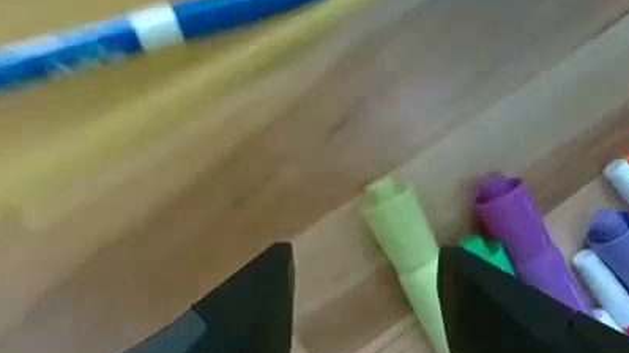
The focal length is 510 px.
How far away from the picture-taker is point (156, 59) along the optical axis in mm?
140

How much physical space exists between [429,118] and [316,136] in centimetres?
3.7

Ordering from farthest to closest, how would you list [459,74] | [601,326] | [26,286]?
[459,74], [26,286], [601,326]

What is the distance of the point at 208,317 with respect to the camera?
7.1 cm

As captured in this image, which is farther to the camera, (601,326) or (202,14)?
(202,14)

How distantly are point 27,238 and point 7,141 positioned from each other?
0.084 feet

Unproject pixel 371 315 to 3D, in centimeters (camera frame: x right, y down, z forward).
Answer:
(1.7, 4.2, 15.4)

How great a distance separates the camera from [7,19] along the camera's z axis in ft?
0.429

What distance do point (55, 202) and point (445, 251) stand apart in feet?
0.326

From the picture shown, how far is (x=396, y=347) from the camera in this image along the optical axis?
156mm

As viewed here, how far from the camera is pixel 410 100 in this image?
156 millimetres

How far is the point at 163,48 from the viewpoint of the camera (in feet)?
0.459

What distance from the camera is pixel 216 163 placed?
0.143 metres

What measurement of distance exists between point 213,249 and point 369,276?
0.154 feet

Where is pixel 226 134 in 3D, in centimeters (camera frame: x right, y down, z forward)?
(-2.5, -1.2, 14.4)

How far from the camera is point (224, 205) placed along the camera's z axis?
0.144 m

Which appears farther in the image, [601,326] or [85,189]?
[85,189]

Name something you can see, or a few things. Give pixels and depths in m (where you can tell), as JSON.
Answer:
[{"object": "light green marker", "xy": [402, 245], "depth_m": 0.141}, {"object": "blue marker", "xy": [90, 37]}]
